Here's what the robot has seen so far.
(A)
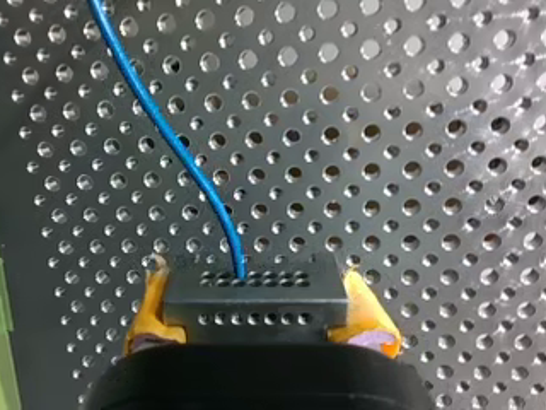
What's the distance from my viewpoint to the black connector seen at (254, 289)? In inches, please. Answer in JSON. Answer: {"result_in": 4.9}
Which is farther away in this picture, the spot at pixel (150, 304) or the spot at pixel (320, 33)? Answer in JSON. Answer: {"result": "spot at pixel (320, 33)"}
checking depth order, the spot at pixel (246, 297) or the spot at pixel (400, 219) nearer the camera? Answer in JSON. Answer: {"result": "spot at pixel (246, 297)"}
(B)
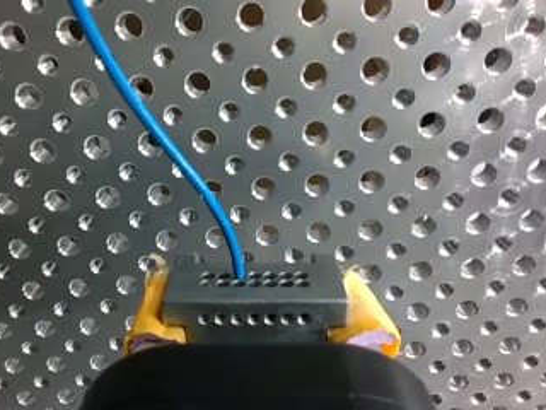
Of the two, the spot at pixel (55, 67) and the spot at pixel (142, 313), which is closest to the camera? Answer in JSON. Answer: {"result": "spot at pixel (142, 313)"}
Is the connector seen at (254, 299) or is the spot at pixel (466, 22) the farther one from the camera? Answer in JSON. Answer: {"result": "spot at pixel (466, 22)"}
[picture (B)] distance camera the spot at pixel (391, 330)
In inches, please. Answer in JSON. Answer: {"result_in": 4.9}
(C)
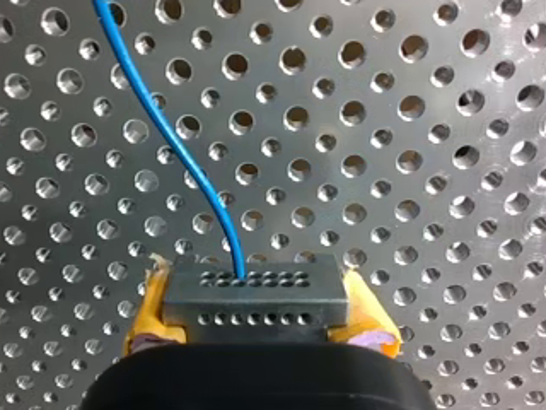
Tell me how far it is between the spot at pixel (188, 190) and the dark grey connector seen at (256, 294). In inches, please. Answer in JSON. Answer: {"result_in": 3.4}
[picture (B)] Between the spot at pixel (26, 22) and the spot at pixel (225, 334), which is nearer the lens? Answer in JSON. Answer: {"result": "spot at pixel (225, 334)"}
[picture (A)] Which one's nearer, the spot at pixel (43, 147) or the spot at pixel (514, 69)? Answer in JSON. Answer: {"result": "spot at pixel (514, 69)"}
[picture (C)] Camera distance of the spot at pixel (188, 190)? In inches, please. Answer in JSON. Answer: {"result_in": 7.9}
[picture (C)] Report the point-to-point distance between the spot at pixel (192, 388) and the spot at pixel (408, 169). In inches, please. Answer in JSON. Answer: {"result_in": 5.5}
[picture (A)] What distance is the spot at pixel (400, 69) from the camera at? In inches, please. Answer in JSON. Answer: {"result_in": 10.0}
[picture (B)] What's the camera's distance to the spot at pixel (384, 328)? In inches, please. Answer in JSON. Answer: {"result_in": 4.8}
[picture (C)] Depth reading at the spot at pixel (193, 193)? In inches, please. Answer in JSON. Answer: {"result_in": 7.9}
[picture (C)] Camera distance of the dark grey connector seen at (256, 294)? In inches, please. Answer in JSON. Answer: {"result_in": 4.9}
